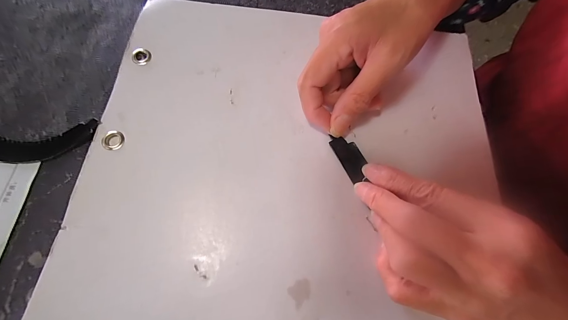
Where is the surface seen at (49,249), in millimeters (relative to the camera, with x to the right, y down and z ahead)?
(-157, 60, 168)

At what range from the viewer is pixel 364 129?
0.679ft

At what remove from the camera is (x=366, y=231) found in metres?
0.179

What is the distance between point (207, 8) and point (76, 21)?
4.73 inches

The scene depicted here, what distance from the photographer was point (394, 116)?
213 millimetres

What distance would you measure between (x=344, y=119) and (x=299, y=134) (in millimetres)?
36

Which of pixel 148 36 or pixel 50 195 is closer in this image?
pixel 50 195

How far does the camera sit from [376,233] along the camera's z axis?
178mm

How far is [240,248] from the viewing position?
173 mm

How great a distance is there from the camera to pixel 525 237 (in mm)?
119

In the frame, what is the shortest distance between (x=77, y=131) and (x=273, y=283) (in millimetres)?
190

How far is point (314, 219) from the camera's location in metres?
0.183

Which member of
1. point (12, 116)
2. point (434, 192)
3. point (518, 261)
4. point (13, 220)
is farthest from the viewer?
point (12, 116)

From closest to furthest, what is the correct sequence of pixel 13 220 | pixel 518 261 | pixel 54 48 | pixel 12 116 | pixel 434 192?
pixel 518 261, pixel 434 192, pixel 13 220, pixel 12 116, pixel 54 48

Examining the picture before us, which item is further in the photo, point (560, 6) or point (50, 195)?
point (560, 6)

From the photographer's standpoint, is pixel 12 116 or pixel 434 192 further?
pixel 12 116

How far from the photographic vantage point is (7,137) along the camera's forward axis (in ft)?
0.633

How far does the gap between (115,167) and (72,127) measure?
0.055 metres

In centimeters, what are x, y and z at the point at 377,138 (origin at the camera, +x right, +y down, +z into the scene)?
(7.6, -1.7, 20.4)

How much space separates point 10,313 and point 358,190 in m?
0.236

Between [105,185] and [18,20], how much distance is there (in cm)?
19.6

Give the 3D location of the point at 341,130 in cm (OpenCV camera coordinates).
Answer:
(4.4, -2.2, 19.1)

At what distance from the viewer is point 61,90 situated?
0.210 meters
